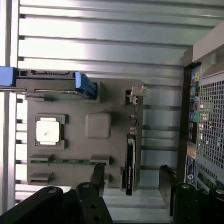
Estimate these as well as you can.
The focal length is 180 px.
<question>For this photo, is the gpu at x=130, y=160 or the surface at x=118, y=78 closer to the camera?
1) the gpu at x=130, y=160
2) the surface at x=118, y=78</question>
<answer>1) the gpu at x=130, y=160</answer>
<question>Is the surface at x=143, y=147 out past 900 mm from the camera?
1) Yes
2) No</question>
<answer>2) No</answer>
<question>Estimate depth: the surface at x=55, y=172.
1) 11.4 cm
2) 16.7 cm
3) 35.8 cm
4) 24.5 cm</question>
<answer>3) 35.8 cm</answer>
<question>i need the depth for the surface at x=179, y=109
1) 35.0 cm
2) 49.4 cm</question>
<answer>1) 35.0 cm</answer>
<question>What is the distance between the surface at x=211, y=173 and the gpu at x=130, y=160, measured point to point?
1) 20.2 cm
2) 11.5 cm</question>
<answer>2) 11.5 cm</answer>
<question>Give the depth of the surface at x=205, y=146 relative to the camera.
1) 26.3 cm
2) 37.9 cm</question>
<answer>1) 26.3 cm</answer>
